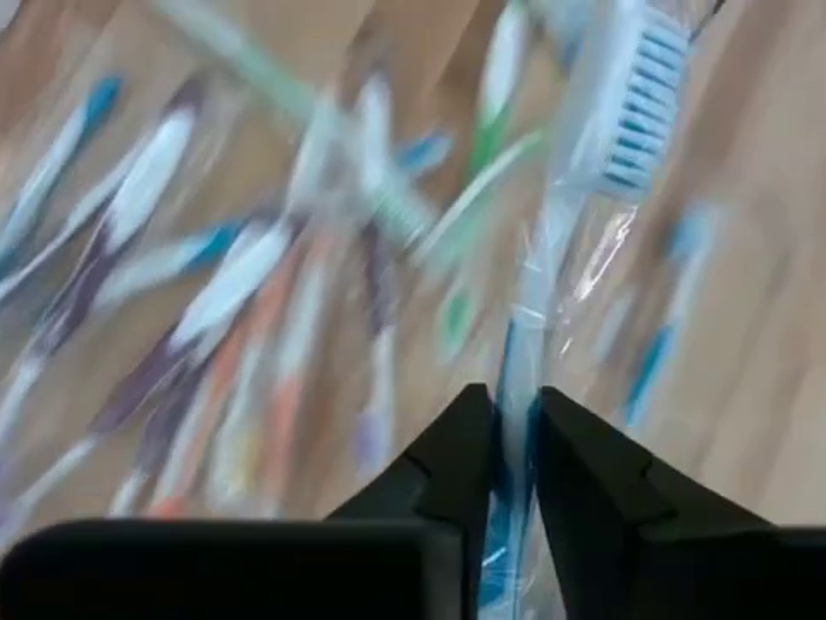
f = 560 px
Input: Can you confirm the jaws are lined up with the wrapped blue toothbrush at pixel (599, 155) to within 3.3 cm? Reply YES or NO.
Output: NO
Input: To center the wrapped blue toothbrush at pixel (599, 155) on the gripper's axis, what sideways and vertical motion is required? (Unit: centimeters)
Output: 1.5 cm to the right; 4.7 cm up
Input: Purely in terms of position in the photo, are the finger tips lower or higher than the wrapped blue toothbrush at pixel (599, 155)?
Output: lower
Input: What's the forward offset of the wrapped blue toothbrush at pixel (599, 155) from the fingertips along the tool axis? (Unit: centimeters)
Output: 0.9 cm
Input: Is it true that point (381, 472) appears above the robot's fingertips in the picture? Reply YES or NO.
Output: NO
